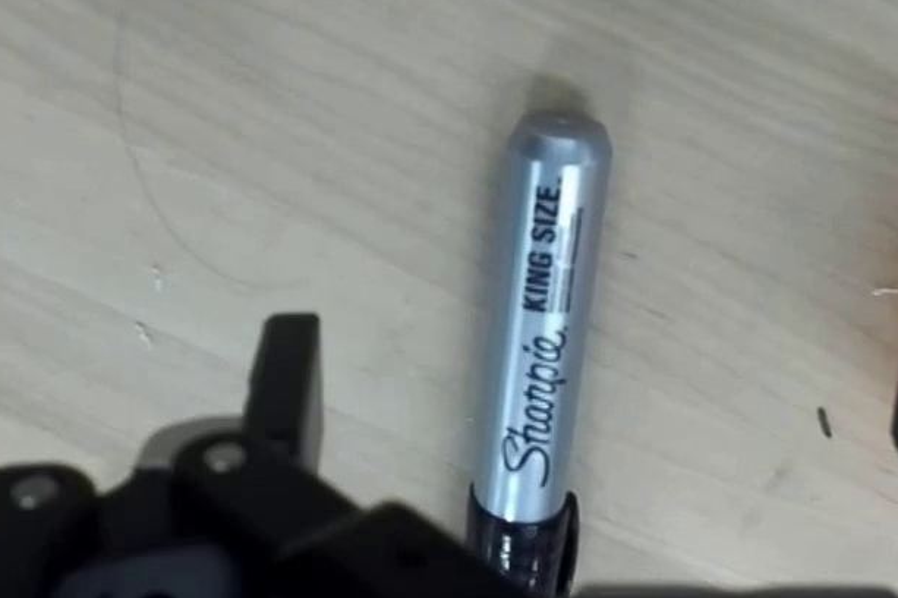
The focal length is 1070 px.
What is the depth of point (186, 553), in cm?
11.1
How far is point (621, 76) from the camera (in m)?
0.217
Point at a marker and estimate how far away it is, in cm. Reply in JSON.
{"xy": [550, 314], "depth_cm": 21.9}
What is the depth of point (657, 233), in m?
0.231
